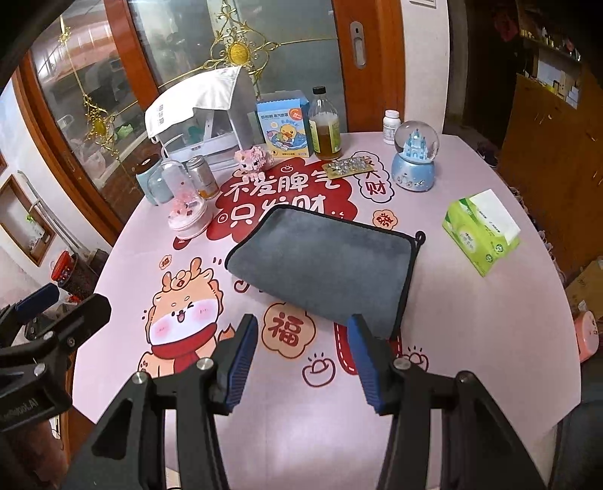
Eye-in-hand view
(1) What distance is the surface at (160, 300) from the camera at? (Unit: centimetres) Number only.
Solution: 39.5
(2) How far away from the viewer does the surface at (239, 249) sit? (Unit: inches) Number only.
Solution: 15.5
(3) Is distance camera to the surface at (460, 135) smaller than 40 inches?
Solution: no
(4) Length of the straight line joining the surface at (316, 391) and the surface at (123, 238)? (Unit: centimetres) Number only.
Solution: 67.6
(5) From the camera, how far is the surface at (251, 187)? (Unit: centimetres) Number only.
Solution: 55.3
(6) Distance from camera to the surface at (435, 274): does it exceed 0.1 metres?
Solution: yes
